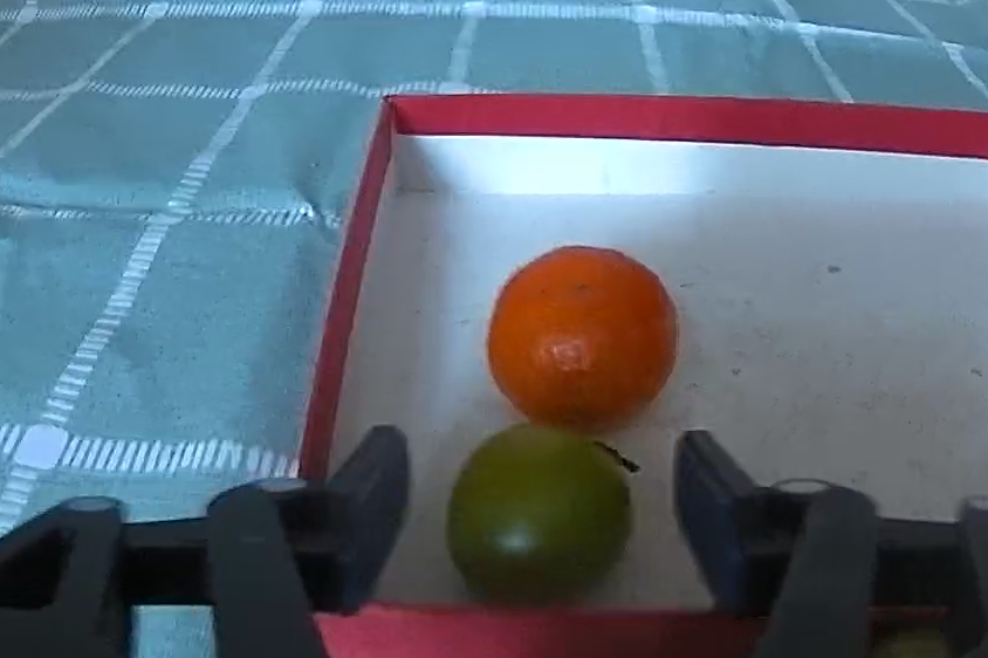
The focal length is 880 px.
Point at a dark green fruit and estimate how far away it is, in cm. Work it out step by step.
Location: (542, 500)
Edge pixels: (448, 509), (629, 520)
Size in pixels = √((629 - 448)² + (520 - 509)²) = 181 px
Actual size ≈ 3.3 cm
Depth = focal length × actual size / size in pixels = 880 × 3.3 / 181 = 16.0 cm
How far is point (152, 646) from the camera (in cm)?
14.5
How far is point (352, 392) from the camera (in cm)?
20.3
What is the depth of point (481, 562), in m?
0.15
